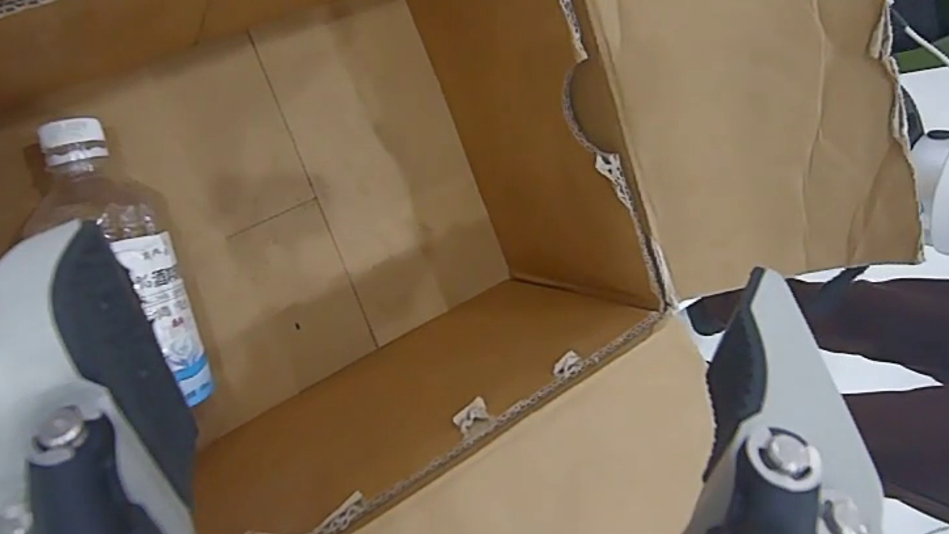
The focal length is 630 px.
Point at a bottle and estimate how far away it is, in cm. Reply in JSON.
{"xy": [88, 188], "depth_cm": 31.4}
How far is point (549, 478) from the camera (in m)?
0.286
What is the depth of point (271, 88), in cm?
38.7
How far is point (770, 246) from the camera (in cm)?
31.4
